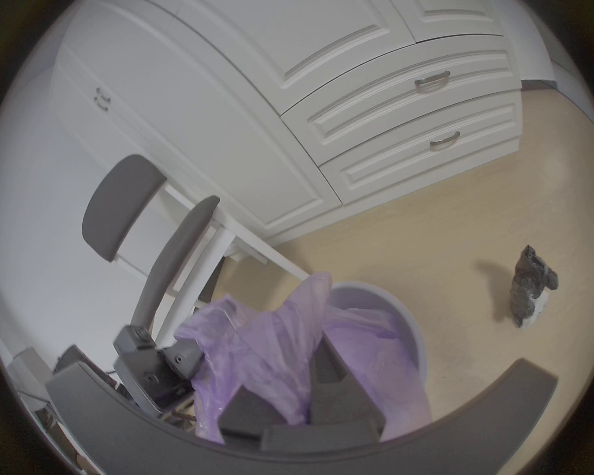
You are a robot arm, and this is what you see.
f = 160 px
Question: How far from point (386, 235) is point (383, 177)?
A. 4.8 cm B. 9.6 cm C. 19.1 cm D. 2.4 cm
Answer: C

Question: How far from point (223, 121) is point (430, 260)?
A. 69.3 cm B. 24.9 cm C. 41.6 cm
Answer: A

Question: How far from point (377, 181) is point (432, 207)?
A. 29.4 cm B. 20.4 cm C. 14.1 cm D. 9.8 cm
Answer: B

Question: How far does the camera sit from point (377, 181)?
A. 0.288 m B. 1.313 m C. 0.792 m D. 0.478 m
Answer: D

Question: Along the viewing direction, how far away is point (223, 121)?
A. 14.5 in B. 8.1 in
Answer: A

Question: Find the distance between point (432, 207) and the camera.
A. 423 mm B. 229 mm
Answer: A

